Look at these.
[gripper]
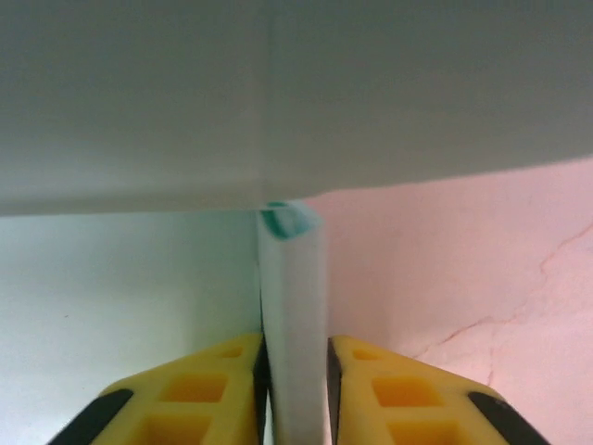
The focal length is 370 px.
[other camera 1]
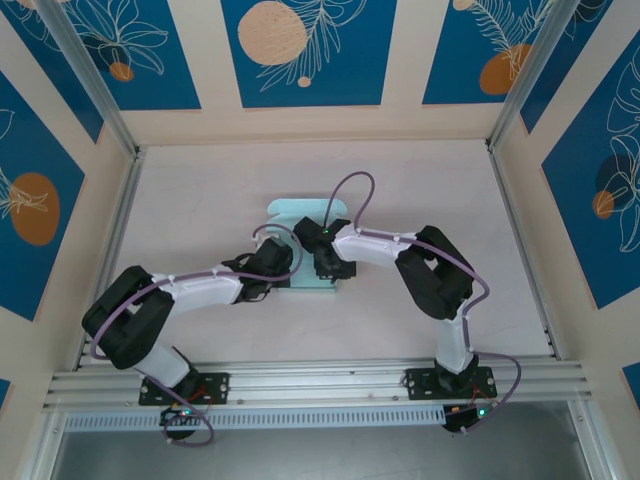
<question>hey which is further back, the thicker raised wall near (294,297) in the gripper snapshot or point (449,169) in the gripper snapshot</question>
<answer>point (449,169) in the gripper snapshot</answer>
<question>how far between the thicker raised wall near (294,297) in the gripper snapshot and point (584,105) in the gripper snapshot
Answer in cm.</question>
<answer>8.8</answer>
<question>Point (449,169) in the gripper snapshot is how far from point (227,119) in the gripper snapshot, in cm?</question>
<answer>5.6</answer>
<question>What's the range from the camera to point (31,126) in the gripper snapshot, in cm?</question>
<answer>8.0</answer>
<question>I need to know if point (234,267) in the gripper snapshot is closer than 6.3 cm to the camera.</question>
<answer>no</answer>
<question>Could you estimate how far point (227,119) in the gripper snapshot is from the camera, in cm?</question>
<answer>8.4</answer>
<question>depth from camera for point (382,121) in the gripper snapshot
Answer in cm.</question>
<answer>8.8</answer>
